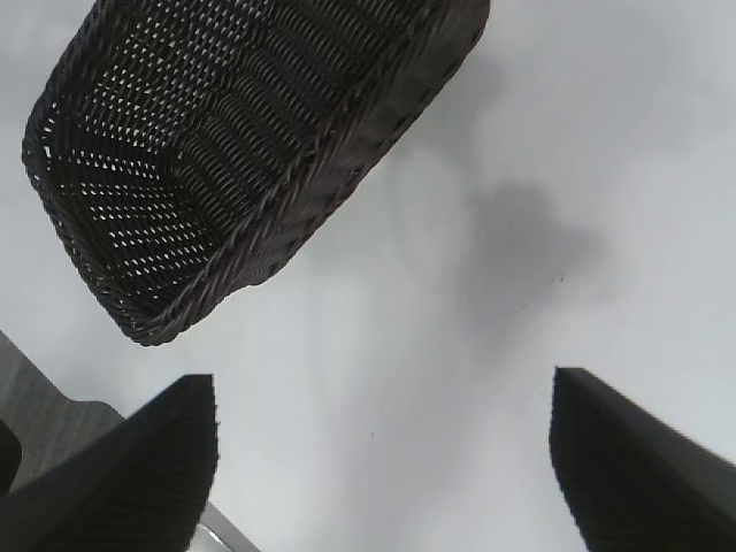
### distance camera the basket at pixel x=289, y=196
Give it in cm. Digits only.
28.0

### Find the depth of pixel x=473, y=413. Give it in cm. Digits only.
32.3

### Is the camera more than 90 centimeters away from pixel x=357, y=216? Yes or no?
no

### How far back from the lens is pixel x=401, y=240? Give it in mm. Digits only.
354

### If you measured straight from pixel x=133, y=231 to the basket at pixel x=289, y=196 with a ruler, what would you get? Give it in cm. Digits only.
14.8

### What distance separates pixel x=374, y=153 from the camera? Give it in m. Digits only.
0.345

